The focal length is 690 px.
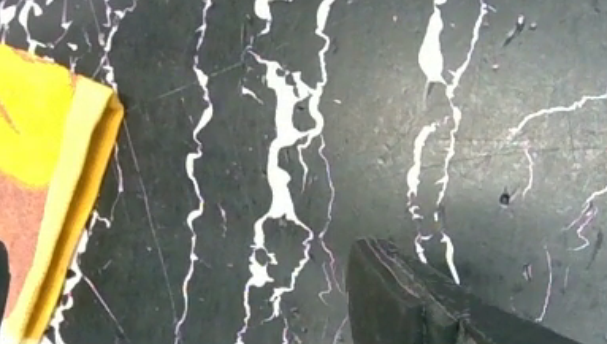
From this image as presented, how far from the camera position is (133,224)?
0.290 meters

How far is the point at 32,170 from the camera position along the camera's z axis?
0.293 metres

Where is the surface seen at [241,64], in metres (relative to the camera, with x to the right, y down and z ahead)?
(-0.026, -0.044, 0.281)

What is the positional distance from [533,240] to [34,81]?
8.32 inches

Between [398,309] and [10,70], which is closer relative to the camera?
[398,309]

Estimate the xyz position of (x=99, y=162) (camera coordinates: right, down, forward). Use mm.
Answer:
(-90, -4, 292)

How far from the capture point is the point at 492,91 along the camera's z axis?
0.847 feet

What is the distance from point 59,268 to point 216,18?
12.8cm

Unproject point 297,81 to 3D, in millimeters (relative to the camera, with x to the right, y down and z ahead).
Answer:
(-3, -36, 275)

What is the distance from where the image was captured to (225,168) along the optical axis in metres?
0.281

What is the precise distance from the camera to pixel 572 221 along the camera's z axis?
0.251 m

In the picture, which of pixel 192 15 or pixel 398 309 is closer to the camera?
pixel 398 309

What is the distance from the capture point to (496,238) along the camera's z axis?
0.841ft

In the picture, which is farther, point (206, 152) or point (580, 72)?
point (206, 152)

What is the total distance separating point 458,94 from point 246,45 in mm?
85

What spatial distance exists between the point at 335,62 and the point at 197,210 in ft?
0.269

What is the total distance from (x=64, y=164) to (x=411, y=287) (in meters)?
0.207

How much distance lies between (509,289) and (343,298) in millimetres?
60

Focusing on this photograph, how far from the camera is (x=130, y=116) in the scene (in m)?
0.292

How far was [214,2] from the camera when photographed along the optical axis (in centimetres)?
28.5

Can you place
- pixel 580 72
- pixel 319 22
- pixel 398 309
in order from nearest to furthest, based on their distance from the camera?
pixel 398 309
pixel 580 72
pixel 319 22

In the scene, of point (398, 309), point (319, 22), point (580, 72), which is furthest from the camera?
point (319, 22)

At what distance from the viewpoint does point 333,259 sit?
27.0 cm
